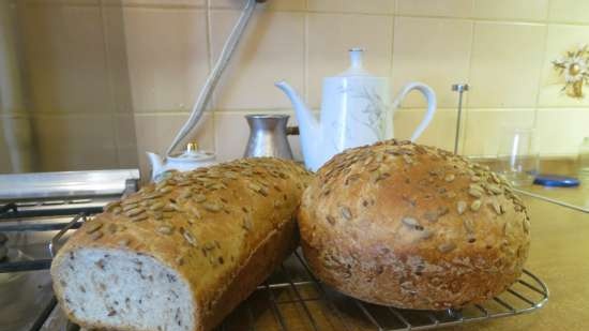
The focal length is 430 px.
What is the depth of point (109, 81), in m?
0.67
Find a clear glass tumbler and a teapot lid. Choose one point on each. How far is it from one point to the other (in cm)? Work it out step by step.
Clear glass tumbler: pixel (517, 155), depth ≈ 80.5 cm
Teapot lid: pixel (192, 154), depth ≈ 58.4 cm
Difference in the image plane ≈ 56.1 cm
Depth difference = 80.5 − 58.4 = 22.1 cm
Total distance = √(difference in the image plane² + depth difference²) = √(56.1² + 22.1²) = 60.3 cm
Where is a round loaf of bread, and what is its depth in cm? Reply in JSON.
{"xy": [412, 226], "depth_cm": 35.2}
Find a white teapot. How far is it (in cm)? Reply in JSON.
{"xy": [352, 113], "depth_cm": 59.8}
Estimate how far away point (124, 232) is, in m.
0.34
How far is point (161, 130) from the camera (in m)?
0.70
